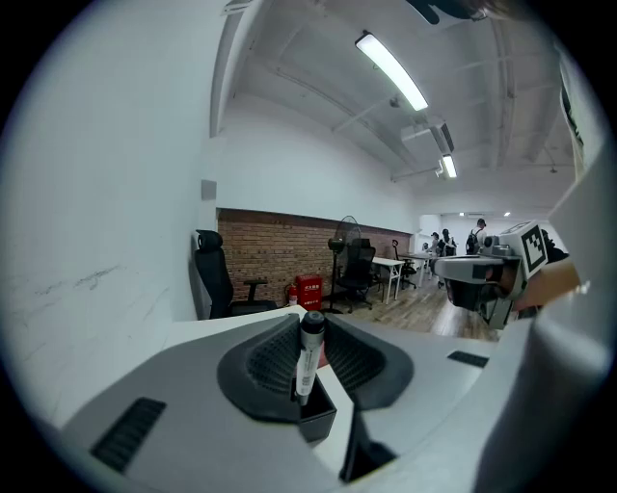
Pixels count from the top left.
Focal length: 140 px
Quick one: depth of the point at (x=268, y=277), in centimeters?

about 187.1 cm

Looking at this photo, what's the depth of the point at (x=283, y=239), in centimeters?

about 196.5 cm

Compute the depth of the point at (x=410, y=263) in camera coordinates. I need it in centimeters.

about 307.2 cm

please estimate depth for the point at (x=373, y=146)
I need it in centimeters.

about 251.6 cm

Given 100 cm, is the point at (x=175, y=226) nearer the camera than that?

yep

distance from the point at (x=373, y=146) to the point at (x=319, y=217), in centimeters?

about 204.6 cm

